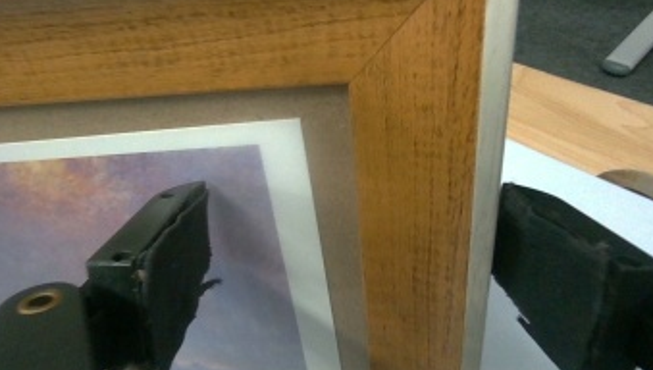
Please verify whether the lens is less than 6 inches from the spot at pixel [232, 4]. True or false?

true

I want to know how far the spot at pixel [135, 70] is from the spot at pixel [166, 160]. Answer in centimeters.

2.0 centimeters

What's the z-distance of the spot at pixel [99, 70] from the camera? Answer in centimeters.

7.5 centimeters

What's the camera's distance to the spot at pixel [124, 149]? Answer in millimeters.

87 millimeters

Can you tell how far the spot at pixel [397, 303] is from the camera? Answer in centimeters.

8.7 centimeters

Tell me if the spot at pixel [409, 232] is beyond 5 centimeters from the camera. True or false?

true

